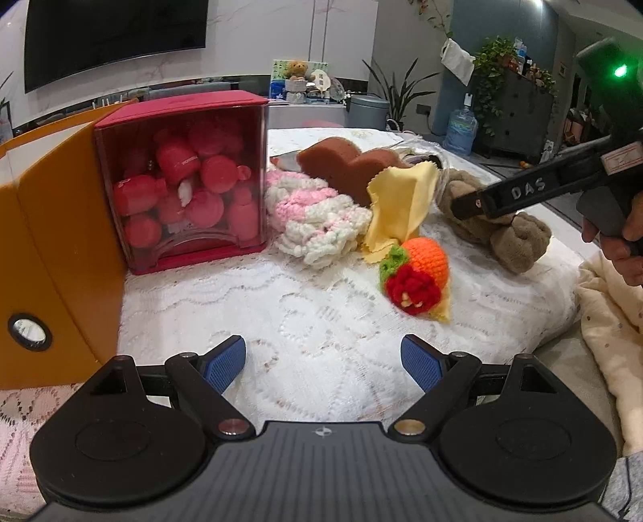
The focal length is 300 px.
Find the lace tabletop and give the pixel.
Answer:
(281,305)

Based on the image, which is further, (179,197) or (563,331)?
(563,331)

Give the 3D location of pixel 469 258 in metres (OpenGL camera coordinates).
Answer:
(0.132, 0.010, -0.251)

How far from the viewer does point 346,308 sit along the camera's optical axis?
0.619ft

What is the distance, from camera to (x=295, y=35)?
1.451m

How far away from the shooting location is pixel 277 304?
7.32 inches

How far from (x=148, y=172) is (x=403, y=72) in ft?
7.659

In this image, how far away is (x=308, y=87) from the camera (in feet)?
5.350

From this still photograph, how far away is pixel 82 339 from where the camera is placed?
11.2 centimetres

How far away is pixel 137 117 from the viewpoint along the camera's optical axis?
0.138 metres

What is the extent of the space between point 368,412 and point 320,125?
150.4cm

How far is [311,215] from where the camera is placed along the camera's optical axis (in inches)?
7.99

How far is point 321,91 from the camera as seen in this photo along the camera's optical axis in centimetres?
165.7

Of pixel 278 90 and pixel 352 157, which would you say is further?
pixel 278 90

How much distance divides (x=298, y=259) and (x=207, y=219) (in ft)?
0.244

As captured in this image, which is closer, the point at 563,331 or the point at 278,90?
the point at 563,331

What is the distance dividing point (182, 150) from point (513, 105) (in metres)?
3.128

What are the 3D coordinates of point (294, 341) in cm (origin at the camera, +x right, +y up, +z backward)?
(-1.6, -4.0, -16.4)
